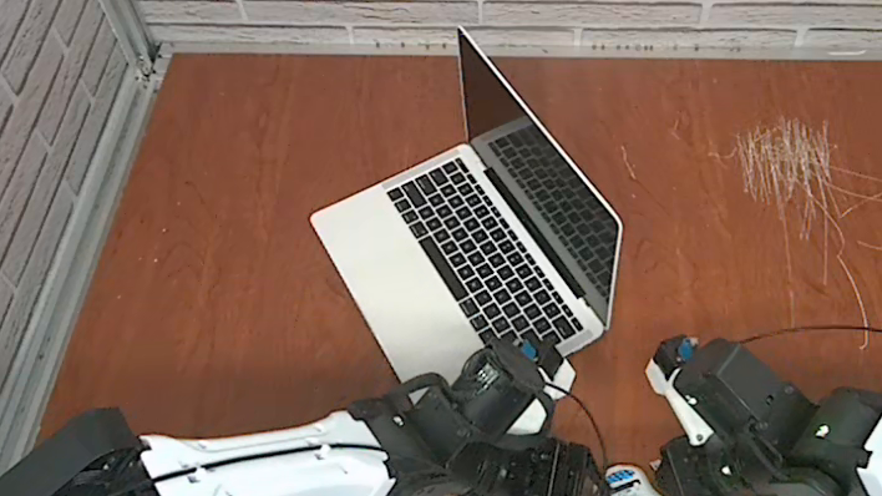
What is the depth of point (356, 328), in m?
0.972
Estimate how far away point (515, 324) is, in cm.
96.7
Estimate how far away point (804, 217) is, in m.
1.069
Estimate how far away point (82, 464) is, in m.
0.459
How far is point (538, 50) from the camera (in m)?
1.269
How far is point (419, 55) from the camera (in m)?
1.230
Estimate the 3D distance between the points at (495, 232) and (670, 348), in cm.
29.6
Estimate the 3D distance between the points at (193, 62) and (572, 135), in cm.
53.1
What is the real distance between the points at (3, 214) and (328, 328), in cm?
36.0
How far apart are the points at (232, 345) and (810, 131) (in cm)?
74.0
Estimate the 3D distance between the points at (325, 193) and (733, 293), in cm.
48.9
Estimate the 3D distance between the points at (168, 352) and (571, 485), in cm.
46.9
